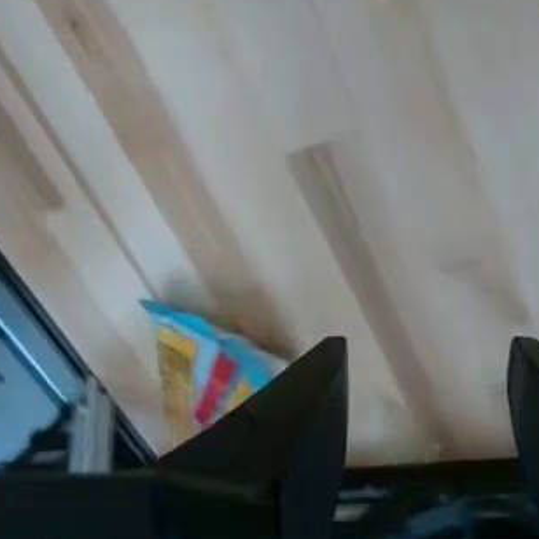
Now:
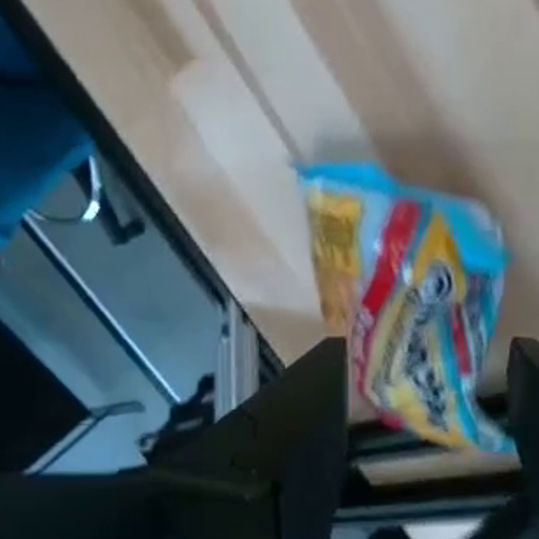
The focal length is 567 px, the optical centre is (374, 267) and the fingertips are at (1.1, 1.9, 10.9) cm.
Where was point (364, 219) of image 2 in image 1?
[198, 356]
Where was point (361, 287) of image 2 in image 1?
[194, 404]
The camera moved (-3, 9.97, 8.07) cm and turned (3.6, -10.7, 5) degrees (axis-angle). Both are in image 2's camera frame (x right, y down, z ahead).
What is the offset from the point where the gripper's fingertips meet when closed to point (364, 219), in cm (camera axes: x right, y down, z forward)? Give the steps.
In image 1: (198, 356)
Lens distortion: small
With the camera's turn undone = (198, 356) rotated by (-3.6, 10.7, -5) degrees = (317, 399)
Parallax in y = 399 - 219 = 180 px
Pixels from centre = 399 - 267 = 132 px
Depth = (focal length × move down - pixels from centre × move ahead) / parallax = (567 × 9.97 - 132 × 8.07) / 180 = (5652.99 - 1065.24) / 180 = 4587.75 / 180 = 25.5 cm
Right of the camera = (x - centre x) × depth / focal length = (364 - 374) × 25.5 / 567 = -0.4 cm
Down from the camera = (y - centre y) × depth / focal length = (219 - 267) × 25.5 / 567 = -2.2 cm
Offset = (right, down, depth) - fingertips = (-0.4, -2.2, 25.5) - (1.1, 1.9, 10.9) = (-1.5, -4.1, 14.6) cm
Would the fingertips close on that exact spot? no
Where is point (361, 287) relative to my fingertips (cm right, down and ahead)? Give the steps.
In image 1: (194, 404)
Lens distortion: small
With the camera's turn undone = (194, 404) rotated by (-3.6, 10.7, -5) degrees = (317, 447)
Parallax in y = 447 - 287 = 160 px
Pixels from centre = 447 - 267 = 180 px
Depth = (focal length × move down - pixels from centre × move ahead) / parallax = (567 × 9.97 - 180 × 8.07) / 160 = (5652.99 - 1452.6) / 160 = 4200.39 / 160 = 26.3 cm
Right of the camera = (x - centre x) × depth / focal length = (361 - 374) × 26.3 / 567 = -0.6 cm
Down from the camera = (y - centre y) × depth / focal length = (287 - 267) × 26.3 / 567 = 0.9 cm
Offset = (right, down, depth) - fingertips = (-0.6, 0.9, 26.3) - (1.1, 1.9, 10.9) = (-1.7, -1.0, 15.4) cm
Would the fingertips close on that exact spot? no
